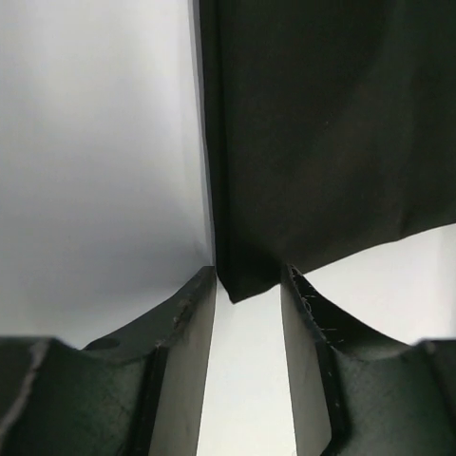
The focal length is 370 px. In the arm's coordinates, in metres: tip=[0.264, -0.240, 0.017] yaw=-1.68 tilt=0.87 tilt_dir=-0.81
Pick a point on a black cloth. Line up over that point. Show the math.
Black cloth: pixel (370, 123)
Where the gripper would land: (240, 273)
Offset right in the picture ≈ 0.071 m
Offset up in the picture ≈ 0.059 m
Picture right, in the arm's axes = (cos(yaw), sin(yaw)) = (cos(-1.68), sin(-1.68)) = (-0.109, -0.994)
Picture up, in the arm's axes = (-sin(yaw), cos(yaw)) = (0.994, -0.109)
Move = offset right × picture right + offset up × picture up = 0.071 × (-0.109, -0.994) + 0.059 × (0.994, -0.109) = (0.051, -0.077) m
New position = tip + move = (0.264, -0.240) + (0.051, -0.077) = (0.315, -0.317) m
Distance to move = √(0.051² + (-0.077)²) = 0.092 m
Lined up before moving (within 0.02 m)? 0.092 ≥ 0.02, so no
